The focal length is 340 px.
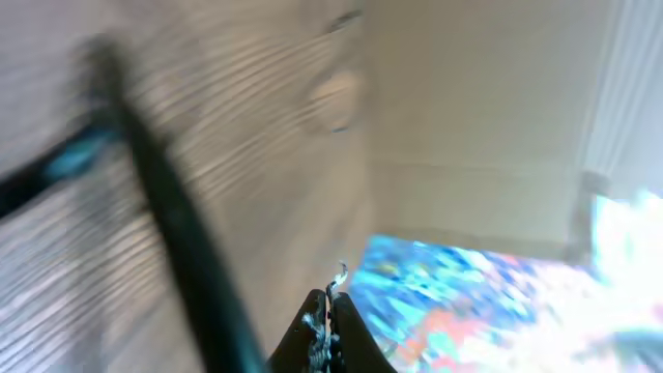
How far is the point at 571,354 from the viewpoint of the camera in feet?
2.88

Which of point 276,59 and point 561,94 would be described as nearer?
point 276,59

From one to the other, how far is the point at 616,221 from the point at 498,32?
435 millimetres

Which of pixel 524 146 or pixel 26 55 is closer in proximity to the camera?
pixel 26 55

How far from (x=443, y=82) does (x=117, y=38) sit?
1.804 ft

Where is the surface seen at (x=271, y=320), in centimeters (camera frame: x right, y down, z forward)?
(-8.2, 18.0, 45.2)

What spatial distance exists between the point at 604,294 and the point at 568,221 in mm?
221

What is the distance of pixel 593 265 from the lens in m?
0.72

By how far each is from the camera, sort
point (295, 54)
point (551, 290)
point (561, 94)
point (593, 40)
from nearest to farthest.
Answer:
point (295, 54) < point (593, 40) < point (561, 94) < point (551, 290)

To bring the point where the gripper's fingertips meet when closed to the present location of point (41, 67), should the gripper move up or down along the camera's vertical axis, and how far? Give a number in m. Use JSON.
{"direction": "up", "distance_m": 0.104}

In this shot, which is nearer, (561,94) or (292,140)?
(292,140)

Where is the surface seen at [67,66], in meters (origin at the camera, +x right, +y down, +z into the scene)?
(-0.166, -0.075, 0.209)

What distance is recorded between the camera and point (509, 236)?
2.480 ft

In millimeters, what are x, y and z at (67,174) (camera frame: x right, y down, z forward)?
(-170, -8, 214)

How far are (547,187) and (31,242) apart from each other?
0.77m

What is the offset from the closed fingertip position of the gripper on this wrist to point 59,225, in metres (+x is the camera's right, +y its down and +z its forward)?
(-0.172, -0.009, 0.116)

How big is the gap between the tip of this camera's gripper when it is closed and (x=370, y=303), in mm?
1027

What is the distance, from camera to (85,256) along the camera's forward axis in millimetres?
227

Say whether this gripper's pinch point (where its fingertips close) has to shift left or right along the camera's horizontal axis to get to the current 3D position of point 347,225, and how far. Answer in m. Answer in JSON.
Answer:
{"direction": "right", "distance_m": 0.031}

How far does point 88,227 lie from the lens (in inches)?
8.94

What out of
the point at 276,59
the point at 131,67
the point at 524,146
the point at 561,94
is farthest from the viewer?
the point at 524,146

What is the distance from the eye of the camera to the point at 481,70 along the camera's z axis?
60.2 centimetres

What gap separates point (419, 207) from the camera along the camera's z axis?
807mm

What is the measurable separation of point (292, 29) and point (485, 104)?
1.279 ft

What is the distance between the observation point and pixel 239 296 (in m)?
0.38

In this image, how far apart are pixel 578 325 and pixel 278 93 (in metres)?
0.91

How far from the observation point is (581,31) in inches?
20.46
